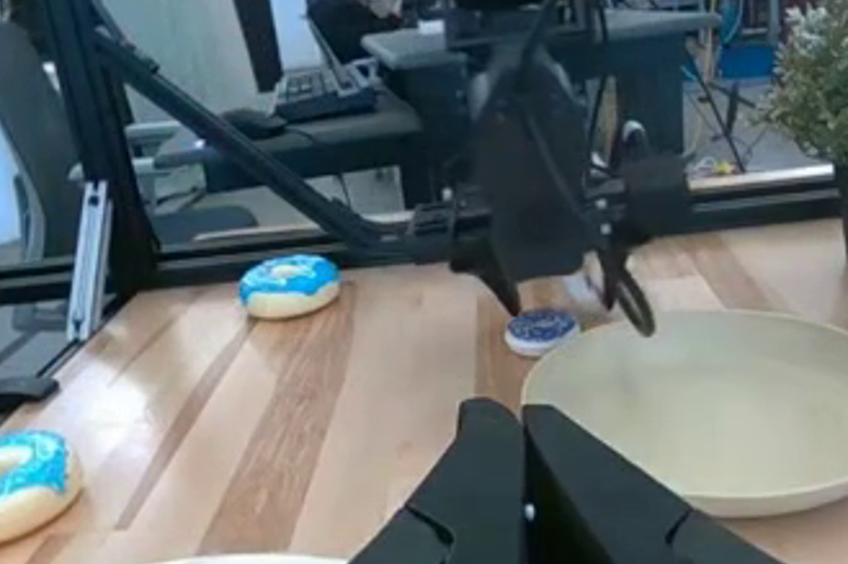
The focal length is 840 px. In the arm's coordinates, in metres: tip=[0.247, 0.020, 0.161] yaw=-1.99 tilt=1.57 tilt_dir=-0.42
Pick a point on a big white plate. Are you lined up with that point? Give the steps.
Big white plate: pixel (753, 403)
Going straight down, the gripper lands: below the picture
Offset right in the picture ≈ 0.147 m
Offset up in the picture ≈ 0.309 m
Picture right, in the arm's axes = (cos(yaw), sin(yaw)) = (cos(-1.99), sin(-1.99)) = (-0.407, -0.913)
Picture up, in the arm's axes = (-sin(yaw), cos(yaw)) = (0.913, -0.407)
Move = offset right * picture right + offset up * picture up = 0.147 * (-0.407, -0.913) + 0.309 * (0.913, -0.407) = (0.222, -0.260) m
New position = tip + move = (0.247, 0.020) + (0.222, -0.260) = (0.469, -0.240) m
Distance to move = sqrt(0.222^2 + (-0.260)^2) = 0.342 m
Lined up (within 0.02 m)? 0.342 >= 0.02, so no
